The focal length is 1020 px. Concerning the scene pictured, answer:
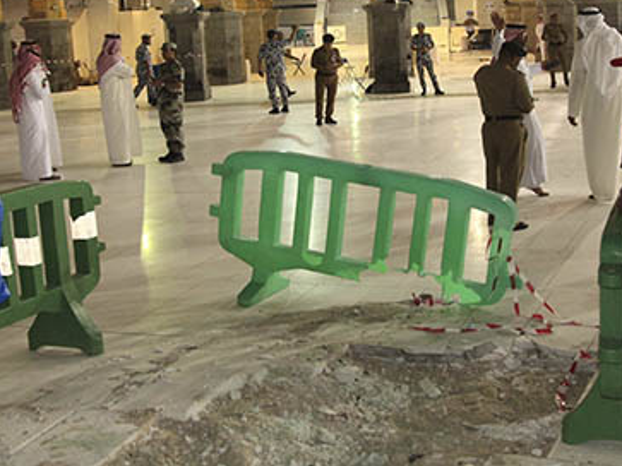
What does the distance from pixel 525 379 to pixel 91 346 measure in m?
2.02

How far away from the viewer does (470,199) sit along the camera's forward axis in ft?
16.8

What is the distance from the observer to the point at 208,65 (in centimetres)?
2098

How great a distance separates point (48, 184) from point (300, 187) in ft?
4.42

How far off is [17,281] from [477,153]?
6.75 metres

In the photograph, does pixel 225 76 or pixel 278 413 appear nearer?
pixel 278 413

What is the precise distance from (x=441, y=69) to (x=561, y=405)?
20109mm

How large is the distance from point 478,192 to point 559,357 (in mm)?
926

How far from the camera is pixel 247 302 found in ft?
18.5

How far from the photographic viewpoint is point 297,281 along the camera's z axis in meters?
6.17

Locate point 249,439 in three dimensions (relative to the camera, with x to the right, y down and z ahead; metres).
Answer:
(-0.24, 0.78, 3.97)

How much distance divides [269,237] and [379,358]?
117 cm

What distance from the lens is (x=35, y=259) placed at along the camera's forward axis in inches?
188

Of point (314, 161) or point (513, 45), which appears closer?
point (314, 161)

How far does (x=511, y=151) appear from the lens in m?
6.88

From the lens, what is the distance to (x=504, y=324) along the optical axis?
5.13 metres

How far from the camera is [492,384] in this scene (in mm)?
4450

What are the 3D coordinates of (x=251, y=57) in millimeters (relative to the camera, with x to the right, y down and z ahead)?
(-1563, -4573, 26193)

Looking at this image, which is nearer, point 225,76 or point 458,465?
point 458,465

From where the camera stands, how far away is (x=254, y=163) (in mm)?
5609

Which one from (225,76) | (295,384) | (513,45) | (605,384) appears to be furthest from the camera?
(225,76)

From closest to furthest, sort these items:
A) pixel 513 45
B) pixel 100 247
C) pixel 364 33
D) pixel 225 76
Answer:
pixel 100 247, pixel 513 45, pixel 225 76, pixel 364 33

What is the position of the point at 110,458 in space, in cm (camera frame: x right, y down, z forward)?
(-73, 82, 379)
